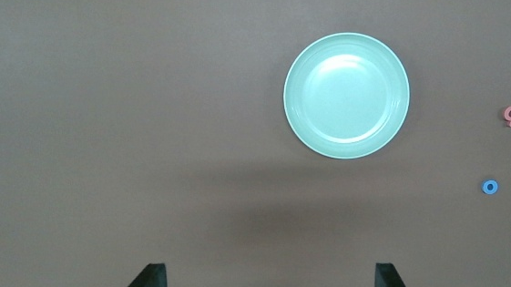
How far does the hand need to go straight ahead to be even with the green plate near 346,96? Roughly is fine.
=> That'd be 16 inches.
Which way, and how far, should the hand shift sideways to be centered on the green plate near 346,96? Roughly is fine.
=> From here, 4 inches right.
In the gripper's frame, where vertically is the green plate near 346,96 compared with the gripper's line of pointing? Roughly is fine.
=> It's 4 inches up.
